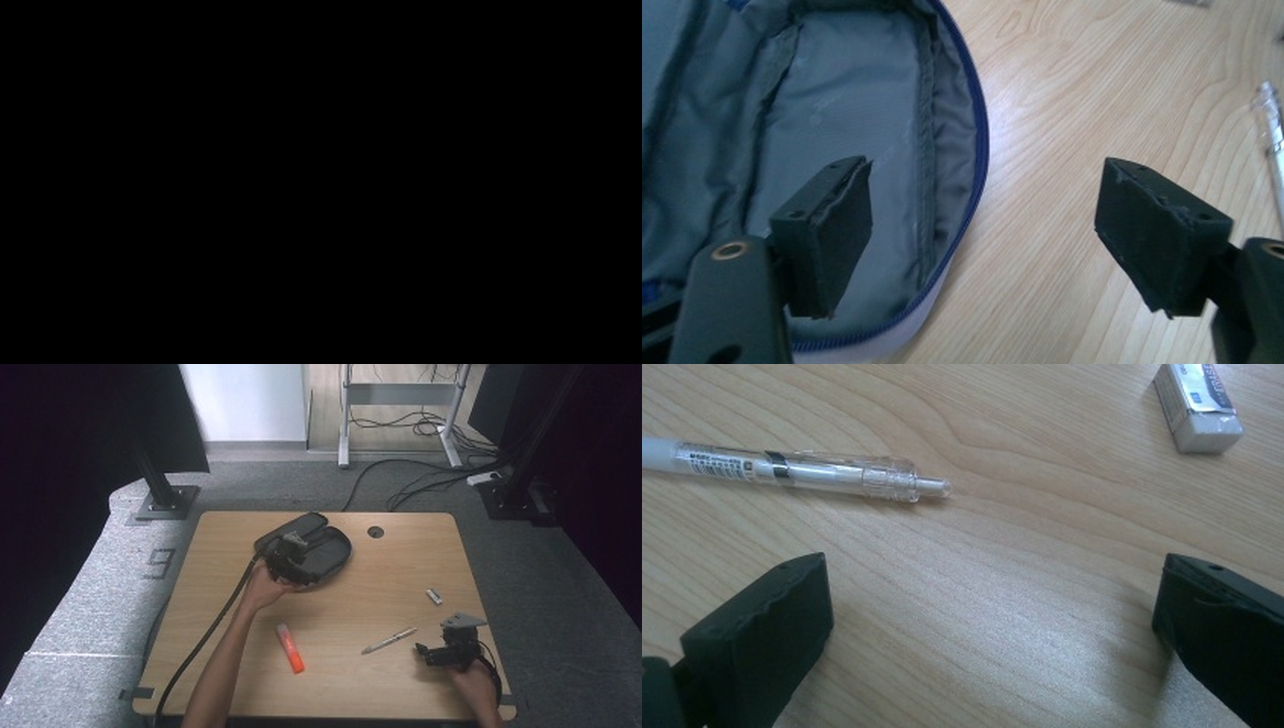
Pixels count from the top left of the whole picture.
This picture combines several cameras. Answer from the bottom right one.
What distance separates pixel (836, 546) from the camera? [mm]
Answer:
108 millimetres
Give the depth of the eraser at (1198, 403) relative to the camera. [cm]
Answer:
12.1 centimetres
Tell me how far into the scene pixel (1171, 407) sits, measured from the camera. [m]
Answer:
0.129 metres
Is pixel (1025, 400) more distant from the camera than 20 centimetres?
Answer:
no
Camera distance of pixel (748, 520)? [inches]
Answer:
4.4 inches
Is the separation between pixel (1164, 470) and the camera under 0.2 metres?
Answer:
yes
